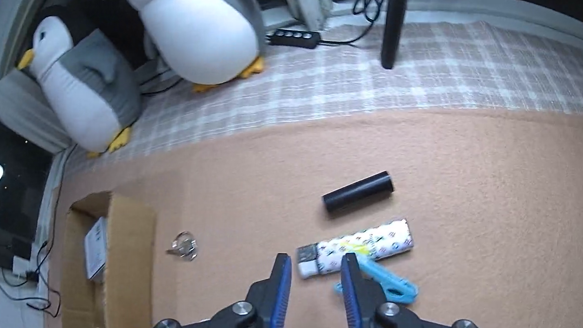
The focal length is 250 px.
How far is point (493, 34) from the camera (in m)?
0.207
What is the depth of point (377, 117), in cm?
20.8
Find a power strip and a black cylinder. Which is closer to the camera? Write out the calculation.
Power strip: at (294, 36), depth ≈ 26.4 cm
Black cylinder: at (358, 193), depth ≈ 17.8 cm
Comparison: 17.8 < 26.4
Closer: black cylinder
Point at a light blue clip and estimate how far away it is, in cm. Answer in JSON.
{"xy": [390, 282], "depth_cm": 15.1}
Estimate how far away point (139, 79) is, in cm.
35.3
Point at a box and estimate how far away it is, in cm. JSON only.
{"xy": [129, 239], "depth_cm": 19.4}
